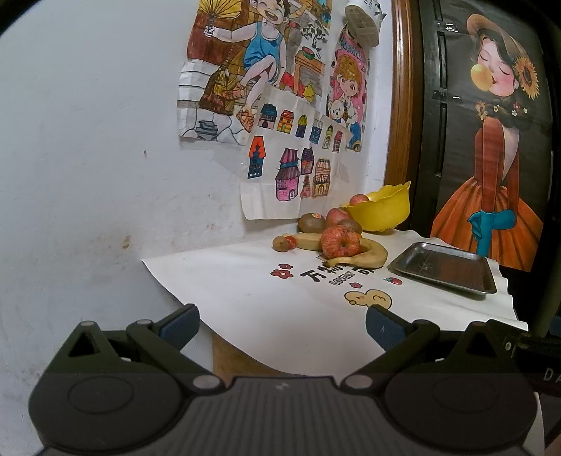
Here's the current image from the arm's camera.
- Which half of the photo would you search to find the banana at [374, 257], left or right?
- right
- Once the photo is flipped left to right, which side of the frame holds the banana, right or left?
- left
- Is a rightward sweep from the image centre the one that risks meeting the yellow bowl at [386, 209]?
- yes
